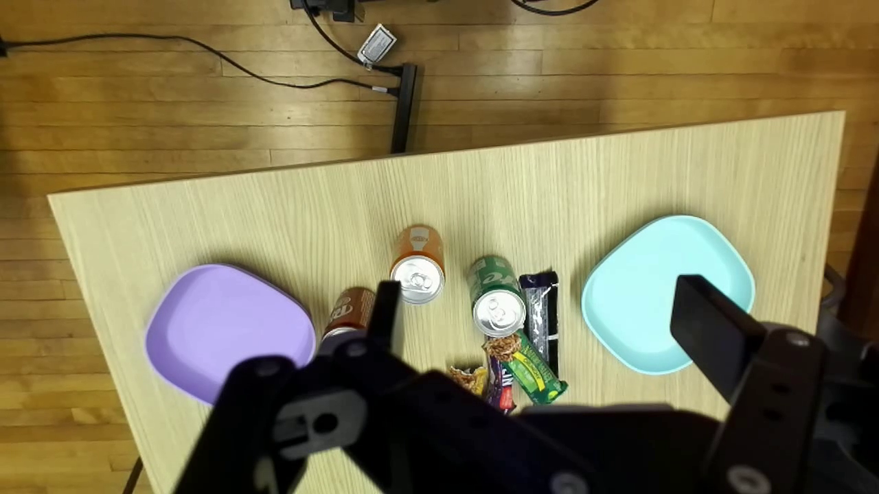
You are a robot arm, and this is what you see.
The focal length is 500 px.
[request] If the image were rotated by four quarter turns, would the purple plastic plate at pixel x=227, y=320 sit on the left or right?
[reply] left
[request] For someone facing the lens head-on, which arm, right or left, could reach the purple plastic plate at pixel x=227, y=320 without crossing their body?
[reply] right
